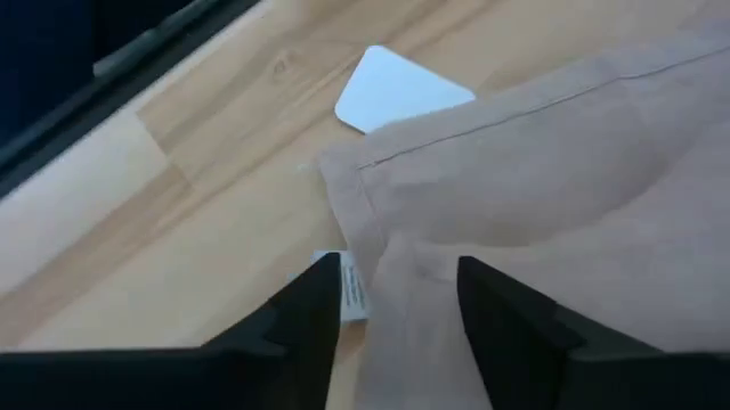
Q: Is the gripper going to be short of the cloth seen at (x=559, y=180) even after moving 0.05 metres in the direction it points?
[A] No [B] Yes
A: A
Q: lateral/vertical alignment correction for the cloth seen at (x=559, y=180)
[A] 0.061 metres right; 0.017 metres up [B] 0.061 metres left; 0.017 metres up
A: A
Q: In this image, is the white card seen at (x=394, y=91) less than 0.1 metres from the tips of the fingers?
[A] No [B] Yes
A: B
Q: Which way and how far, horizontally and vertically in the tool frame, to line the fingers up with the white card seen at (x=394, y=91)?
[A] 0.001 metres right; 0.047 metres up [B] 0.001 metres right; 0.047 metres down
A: A
